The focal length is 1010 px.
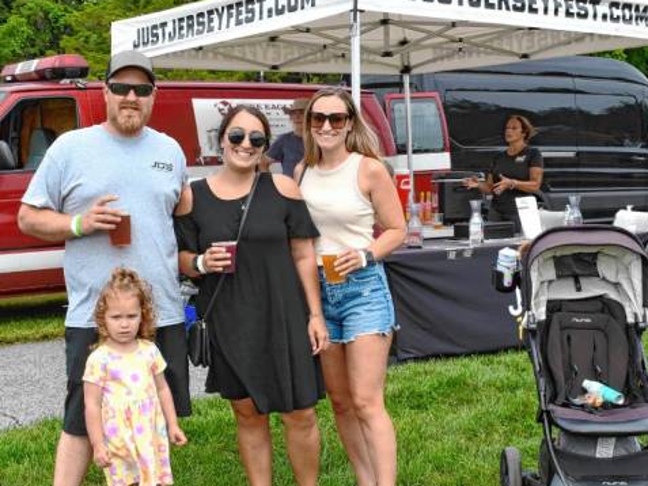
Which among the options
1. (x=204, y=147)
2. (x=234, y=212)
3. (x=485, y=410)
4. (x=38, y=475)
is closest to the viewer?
(x=234, y=212)

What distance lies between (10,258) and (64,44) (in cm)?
1184

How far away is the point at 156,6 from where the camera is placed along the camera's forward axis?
19694 mm

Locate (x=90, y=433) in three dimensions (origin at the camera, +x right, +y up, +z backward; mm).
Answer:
(-858, -701, -3706)

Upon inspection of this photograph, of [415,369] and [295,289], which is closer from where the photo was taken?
[295,289]

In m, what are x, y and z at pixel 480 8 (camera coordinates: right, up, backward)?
(1.18, 1.77, -7.63)

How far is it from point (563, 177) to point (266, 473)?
11595 millimetres

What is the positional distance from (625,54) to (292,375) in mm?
30365

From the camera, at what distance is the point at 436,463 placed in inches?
197

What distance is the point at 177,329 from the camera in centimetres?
403

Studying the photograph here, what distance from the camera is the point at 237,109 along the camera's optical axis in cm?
409

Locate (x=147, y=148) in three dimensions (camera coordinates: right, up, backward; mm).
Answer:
(-690, 369, -3948)

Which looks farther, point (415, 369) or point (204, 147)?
point (204, 147)

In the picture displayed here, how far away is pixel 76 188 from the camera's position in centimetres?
385

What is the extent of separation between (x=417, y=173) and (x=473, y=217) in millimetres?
4954

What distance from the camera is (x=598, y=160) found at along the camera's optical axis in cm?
1540

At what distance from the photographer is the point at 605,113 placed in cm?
1549

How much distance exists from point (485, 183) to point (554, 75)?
264 inches

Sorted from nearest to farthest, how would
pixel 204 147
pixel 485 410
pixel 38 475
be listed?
pixel 38 475, pixel 485 410, pixel 204 147

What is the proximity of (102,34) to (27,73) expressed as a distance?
10491 millimetres

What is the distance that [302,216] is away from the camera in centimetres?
406

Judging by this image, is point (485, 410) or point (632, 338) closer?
point (632, 338)

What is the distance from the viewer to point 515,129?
29.0 ft
